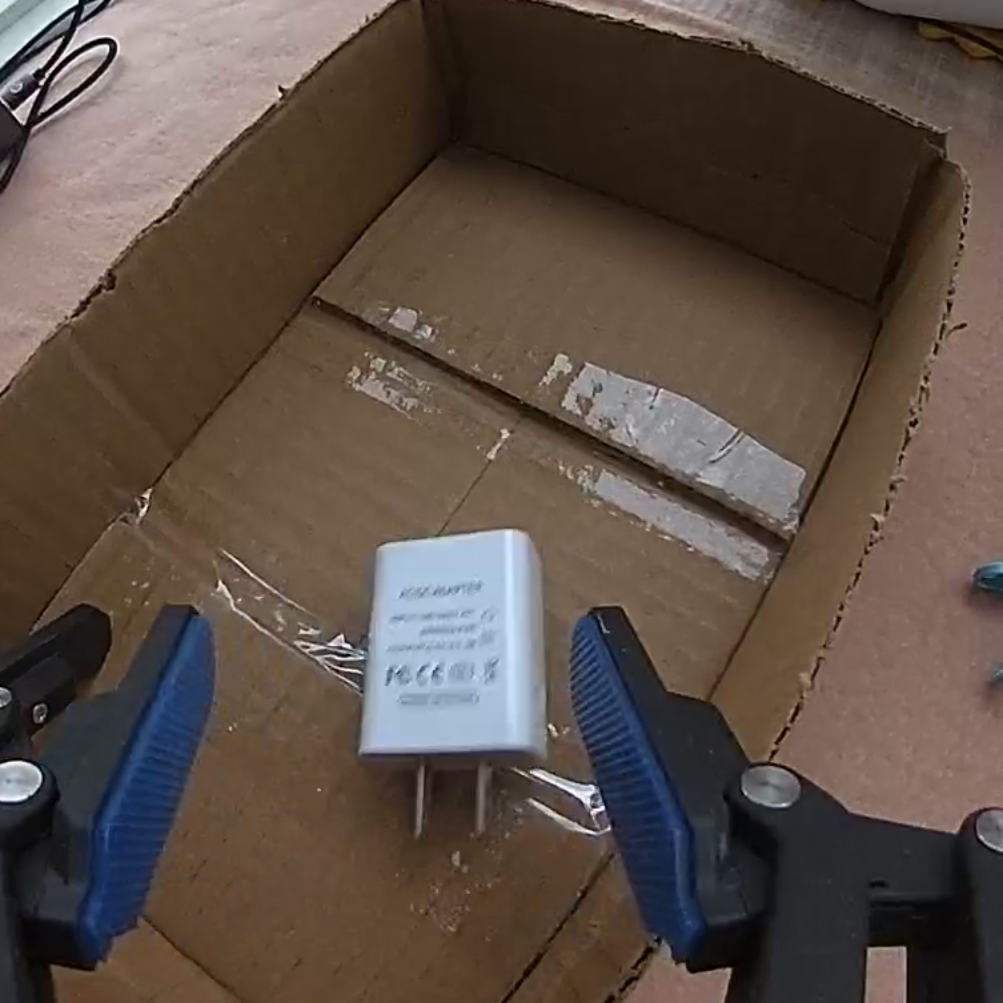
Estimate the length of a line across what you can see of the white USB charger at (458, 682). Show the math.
Physical size ≈ 3.5 cm
Edges: (363, 686), (545, 679)
Size in pixels = √((545 − 363)² + (686 − 679)²) = 182 px
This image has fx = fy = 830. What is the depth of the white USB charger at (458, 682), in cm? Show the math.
Distance = focal length × physical size ÷ size in pixels = 830 × 3.5 ÷ 182 = 16.0 cm
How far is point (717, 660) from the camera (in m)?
0.17
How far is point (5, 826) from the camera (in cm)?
6.5
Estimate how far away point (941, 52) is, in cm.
26.8
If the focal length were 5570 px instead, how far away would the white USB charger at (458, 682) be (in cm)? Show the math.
Distance = focal length × physical size ÷ size in pixels = 5570 × 3.5 ÷ 182 = 107.1 cm
